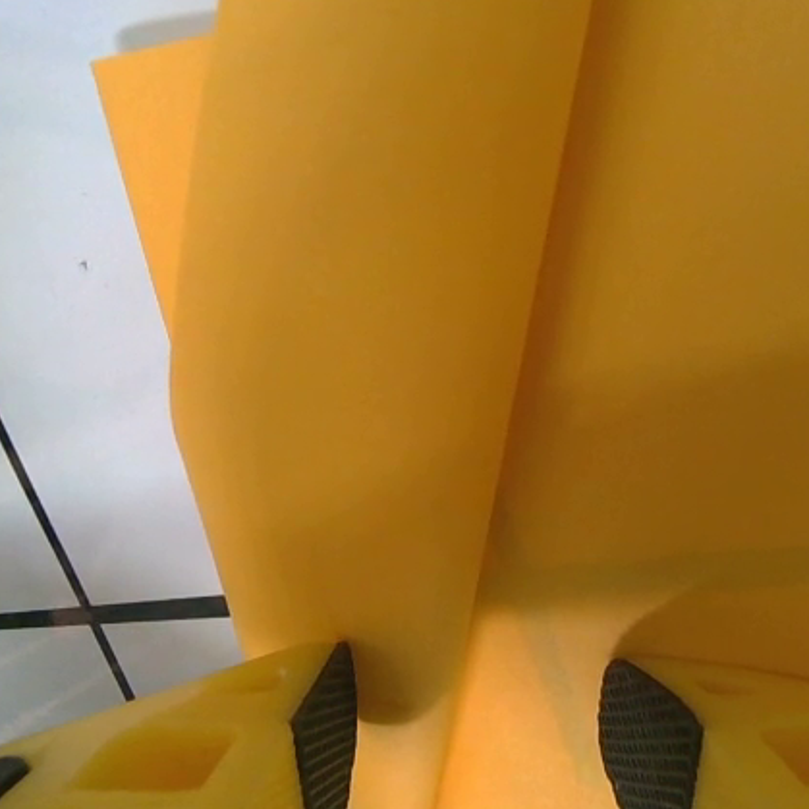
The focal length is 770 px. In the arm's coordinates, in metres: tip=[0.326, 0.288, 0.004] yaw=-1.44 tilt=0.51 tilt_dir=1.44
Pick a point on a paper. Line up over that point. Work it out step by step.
Paper: pixel (636, 215)
Where the gripper would land: (497, 677)
Offset right in the image ≈ 0.016 m
Offset up in the image ≈ 0.056 m
Image right, in the arm's axes = (cos(yaw), sin(yaw)) = (cos(-1.44), sin(-1.44)) = (0.130, -0.991)
Image up, in the arm's axes = (-sin(yaw), cos(yaw)) = (0.991, 0.130)
Move = offset right × image right + offset up × image up = 0.016 × (0.130, -0.991) + 0.056 × (0.991, 0.130) = (0.058, -0.009) m
New position = tip + move = (0.326, 0.288) + (0.058, -0.009) = (0.384, 0.279) m
Length of the move = √(0.058² + (-0.009)²) = 0.059 m
Already lined up (within 0.02 m)? 0.059 ≥ 0.02, so no
